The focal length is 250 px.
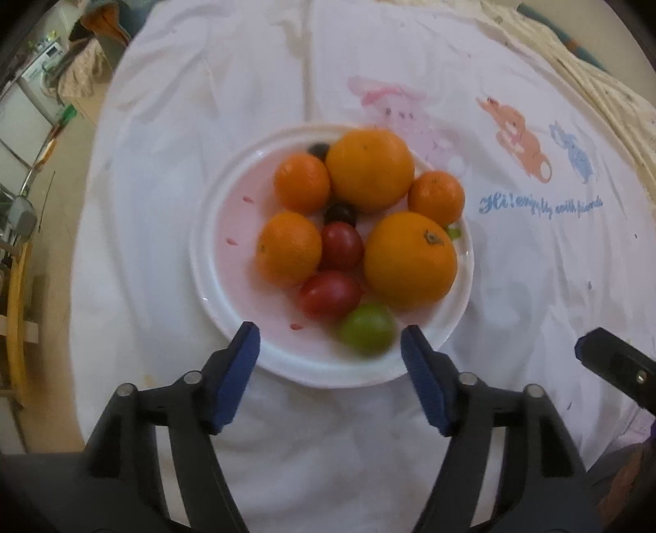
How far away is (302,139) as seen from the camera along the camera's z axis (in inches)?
7.28

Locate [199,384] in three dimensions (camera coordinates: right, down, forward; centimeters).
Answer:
(-4.3, 4.0, 6.9)

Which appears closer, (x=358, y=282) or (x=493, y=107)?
(x=358, y=282)

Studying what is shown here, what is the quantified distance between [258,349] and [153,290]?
90mm

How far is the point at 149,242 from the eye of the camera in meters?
0.145

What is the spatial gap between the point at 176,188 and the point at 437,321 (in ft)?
0.699

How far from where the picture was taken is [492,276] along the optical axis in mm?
168

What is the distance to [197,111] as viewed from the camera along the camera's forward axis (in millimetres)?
192

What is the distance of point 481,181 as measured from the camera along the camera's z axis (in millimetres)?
196

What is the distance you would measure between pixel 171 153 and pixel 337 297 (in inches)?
7.30

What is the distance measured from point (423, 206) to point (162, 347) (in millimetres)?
195

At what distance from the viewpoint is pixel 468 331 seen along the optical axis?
163mm

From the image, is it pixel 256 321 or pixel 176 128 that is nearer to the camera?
pixel 256 321

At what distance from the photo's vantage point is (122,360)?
11.8 centimetres

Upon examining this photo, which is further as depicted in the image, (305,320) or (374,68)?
(374,68)

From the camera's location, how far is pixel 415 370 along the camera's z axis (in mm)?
93

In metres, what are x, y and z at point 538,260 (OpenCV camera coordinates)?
(0.195, -0.003, 0.176)

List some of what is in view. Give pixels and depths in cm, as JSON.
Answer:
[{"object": "white cloth", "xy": [328, 431], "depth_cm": 13.7}, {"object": "green fruit", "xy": [367, 332], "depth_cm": 14.0}, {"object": "white plate", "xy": [213, 254], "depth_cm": 14.9}]
